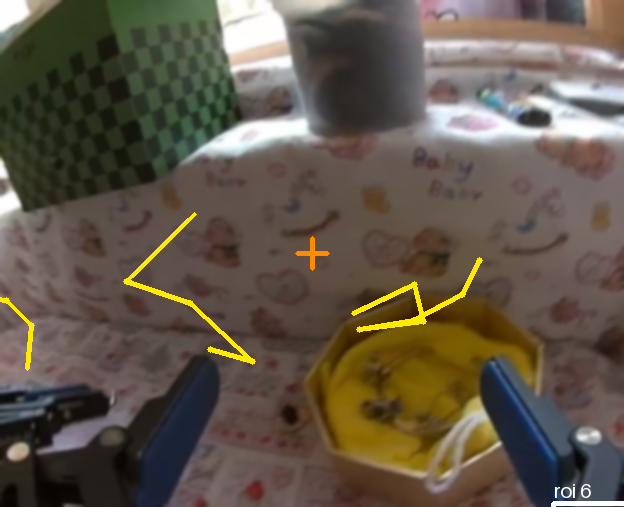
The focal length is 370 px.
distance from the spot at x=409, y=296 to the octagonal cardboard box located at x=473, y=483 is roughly 12 centimeters
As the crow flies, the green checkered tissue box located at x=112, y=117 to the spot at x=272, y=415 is 20 centimeters.
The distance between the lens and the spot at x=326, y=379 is 20 centimeters.
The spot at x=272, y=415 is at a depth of 22 centimeters.
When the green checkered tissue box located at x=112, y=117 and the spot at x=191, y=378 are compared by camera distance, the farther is the green checkered tissue box located at x=112, y=117.
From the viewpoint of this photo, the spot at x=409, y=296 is 23 centimeters away.
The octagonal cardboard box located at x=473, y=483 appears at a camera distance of 13 centimeters.
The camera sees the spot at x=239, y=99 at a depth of 30 centimeters.
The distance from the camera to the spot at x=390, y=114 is 19 centimeters.
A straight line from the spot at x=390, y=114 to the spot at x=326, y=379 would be 15 centimeters long.
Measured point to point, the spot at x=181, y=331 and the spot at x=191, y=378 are 22 centimeters apart.
